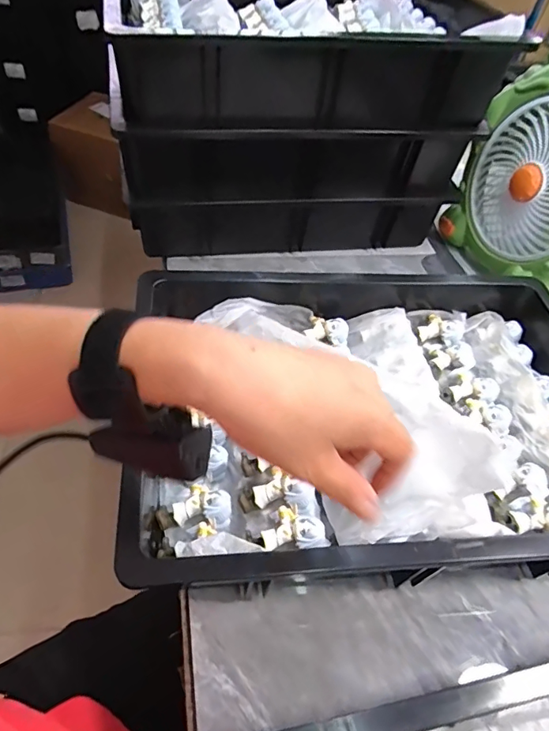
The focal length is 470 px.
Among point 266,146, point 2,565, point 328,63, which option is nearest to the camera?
point 328,63

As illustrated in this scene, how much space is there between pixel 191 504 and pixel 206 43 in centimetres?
40.3

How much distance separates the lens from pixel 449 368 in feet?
1.652

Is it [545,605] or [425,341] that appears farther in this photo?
[425,341]

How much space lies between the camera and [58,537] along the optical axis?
1221mm

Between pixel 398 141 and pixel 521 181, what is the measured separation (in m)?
0.160

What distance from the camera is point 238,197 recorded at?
574mm

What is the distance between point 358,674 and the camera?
0.337m

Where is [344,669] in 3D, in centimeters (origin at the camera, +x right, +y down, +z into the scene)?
(5.2, 23.0, 33.8)

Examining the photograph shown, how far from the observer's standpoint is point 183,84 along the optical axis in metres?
0.462

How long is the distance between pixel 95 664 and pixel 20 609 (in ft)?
2.949

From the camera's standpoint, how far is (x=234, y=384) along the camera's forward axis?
191mm

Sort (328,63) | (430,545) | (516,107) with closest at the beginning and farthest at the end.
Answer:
(430,545) < (328,63) < (516,107)

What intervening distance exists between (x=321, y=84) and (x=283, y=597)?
1.576 feet

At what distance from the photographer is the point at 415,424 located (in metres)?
0.366

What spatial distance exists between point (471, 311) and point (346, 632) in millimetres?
374

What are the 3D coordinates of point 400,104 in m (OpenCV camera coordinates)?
(0.129, -0.268, 0.510)

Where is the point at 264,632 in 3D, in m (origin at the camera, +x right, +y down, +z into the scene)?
(-0.008, 0.209, 0.349)

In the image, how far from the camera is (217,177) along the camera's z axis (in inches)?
21.51

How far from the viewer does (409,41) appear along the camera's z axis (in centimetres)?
46.0

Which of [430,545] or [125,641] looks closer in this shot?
[430,545]

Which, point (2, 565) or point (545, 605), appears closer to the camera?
point (545, 605)

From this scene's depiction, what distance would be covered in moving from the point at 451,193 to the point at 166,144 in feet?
1.227
